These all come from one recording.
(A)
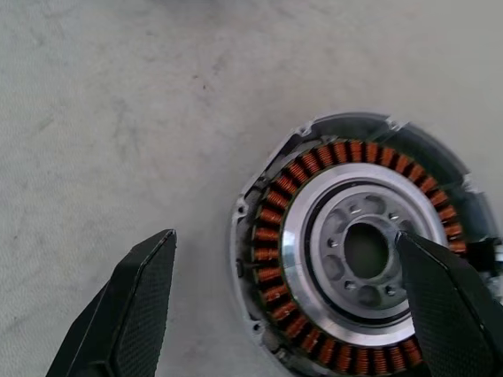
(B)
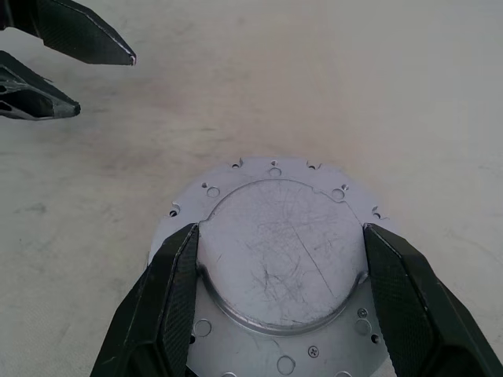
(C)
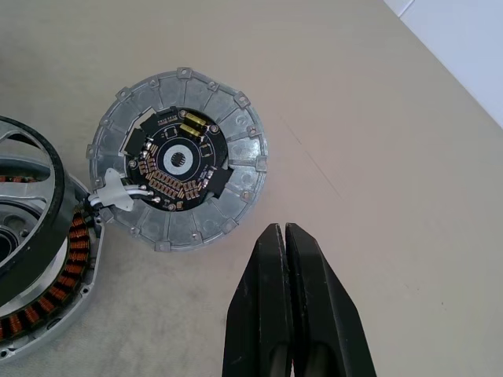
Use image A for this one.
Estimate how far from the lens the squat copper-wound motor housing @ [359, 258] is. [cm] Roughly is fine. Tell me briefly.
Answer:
Approximately 12 centimetres.
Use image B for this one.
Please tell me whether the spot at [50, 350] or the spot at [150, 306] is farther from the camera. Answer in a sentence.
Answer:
The spot at [50, 350] is further away.
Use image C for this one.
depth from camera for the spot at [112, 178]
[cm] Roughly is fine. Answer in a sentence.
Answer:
The camera is 15 centimetres from the spot at [112, 178].
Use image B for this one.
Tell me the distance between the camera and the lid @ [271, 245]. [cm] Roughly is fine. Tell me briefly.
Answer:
About 10 centimetres from the camera.
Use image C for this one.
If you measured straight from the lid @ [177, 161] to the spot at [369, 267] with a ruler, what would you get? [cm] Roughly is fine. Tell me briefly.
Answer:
Around 17 centimetres, point to point.
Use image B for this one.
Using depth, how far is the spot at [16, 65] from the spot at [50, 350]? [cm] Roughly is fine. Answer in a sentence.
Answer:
They're about 11 centimetres apart.
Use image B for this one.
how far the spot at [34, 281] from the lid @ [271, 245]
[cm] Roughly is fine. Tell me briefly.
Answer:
Roughly 11 centimetres in a straight line.
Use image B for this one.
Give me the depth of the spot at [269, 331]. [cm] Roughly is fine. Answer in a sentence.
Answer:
It's 9 centimetres away.
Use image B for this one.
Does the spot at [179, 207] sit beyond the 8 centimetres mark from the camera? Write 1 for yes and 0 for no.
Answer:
1
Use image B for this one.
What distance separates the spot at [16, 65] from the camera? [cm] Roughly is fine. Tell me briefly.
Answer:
Maybe 12 centimetres.
